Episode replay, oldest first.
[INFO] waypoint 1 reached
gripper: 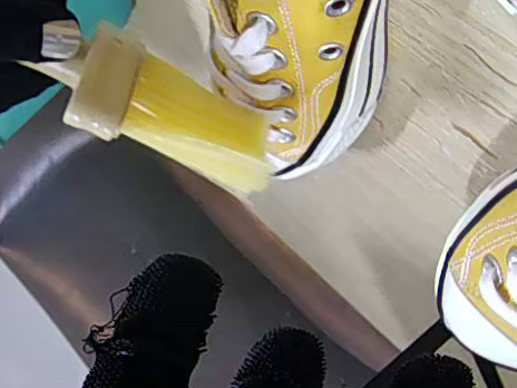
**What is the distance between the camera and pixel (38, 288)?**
605 mm

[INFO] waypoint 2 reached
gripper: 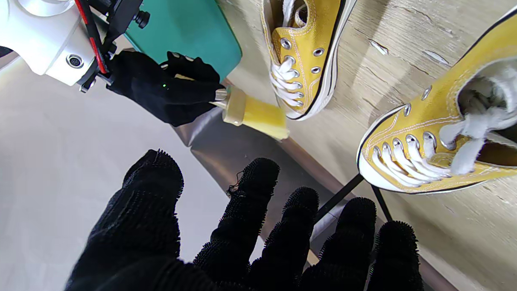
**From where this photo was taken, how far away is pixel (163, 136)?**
680 mm

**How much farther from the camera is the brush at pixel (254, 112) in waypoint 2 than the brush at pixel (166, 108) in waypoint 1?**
52 mm

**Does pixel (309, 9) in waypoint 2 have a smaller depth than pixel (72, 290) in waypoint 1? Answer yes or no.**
yes

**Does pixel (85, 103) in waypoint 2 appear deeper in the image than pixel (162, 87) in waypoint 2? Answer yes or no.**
yes

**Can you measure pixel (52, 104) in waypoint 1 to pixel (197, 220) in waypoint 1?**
227 mm

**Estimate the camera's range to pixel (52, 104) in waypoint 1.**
685 mm

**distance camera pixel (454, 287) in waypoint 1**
252 mm

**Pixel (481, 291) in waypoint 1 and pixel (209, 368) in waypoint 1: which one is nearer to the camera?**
pixel (481, 291) in waypoint 1

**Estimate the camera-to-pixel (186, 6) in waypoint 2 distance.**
360 mm

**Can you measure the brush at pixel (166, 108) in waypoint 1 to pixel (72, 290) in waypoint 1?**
430 mm

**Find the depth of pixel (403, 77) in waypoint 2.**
192 mm

